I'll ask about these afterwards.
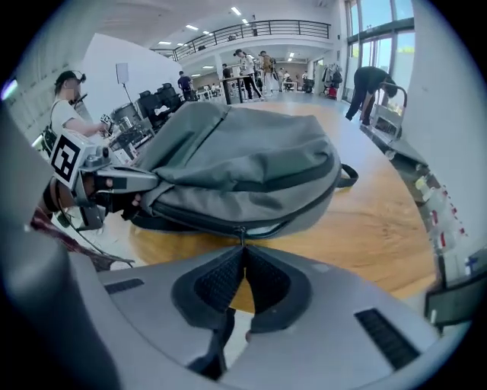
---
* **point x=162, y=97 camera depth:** 7 feet
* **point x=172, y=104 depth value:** 7 feet
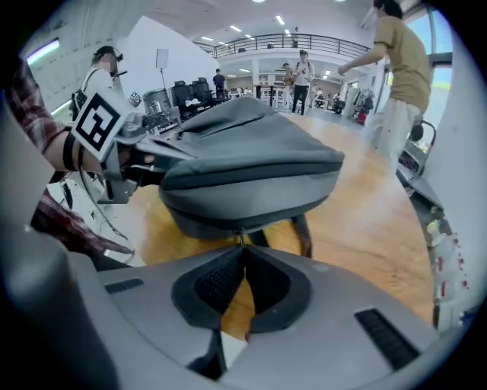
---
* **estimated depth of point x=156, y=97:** 6 feet
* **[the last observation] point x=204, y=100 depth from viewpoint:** 8 feet
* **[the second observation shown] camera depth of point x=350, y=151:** 1 foot
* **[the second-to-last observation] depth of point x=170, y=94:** 7 feet
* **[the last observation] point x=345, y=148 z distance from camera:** 1 foot
